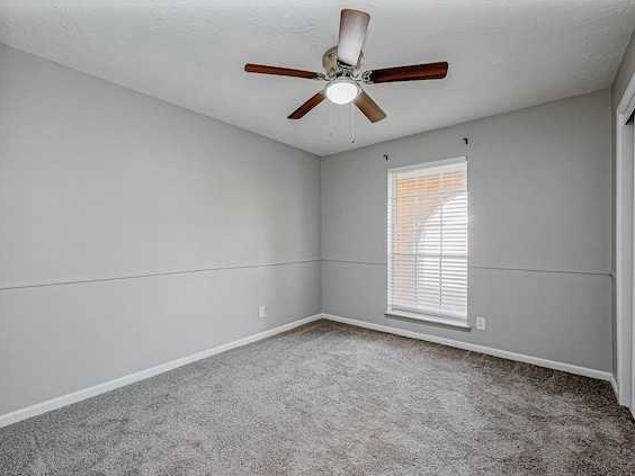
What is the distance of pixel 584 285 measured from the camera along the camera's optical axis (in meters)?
2.90

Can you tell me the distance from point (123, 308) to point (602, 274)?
4.09 metres

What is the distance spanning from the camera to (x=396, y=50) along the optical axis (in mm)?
2187

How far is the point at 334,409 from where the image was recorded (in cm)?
235

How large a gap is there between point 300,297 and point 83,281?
2616 millimetres

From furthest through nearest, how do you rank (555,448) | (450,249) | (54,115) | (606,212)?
(450,249)
(606,212)
(54,115)
(555,448)

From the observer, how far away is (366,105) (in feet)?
7.77

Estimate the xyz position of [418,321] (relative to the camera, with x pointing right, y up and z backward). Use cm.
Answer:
(121, -100, -391)

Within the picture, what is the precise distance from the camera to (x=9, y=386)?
210 cm

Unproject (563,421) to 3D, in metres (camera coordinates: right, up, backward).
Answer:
(1.64, -1.23, -2.19)

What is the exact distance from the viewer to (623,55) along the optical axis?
2.29 m

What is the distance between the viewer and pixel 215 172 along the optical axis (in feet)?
11.2

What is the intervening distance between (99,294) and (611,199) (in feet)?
14.0

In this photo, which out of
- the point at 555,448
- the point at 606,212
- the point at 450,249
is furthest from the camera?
the point at 450,249

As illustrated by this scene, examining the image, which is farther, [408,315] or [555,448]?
[408,315]

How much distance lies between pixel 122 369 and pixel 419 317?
3.11m

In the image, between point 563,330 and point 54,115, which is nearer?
point 54,115

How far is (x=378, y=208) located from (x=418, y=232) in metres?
0.60

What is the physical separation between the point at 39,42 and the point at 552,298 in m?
4.52

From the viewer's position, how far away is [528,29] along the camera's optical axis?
2.00 metres

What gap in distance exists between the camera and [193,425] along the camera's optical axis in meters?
2.13

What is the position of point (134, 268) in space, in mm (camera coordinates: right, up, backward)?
(-1580, -263, -2760)
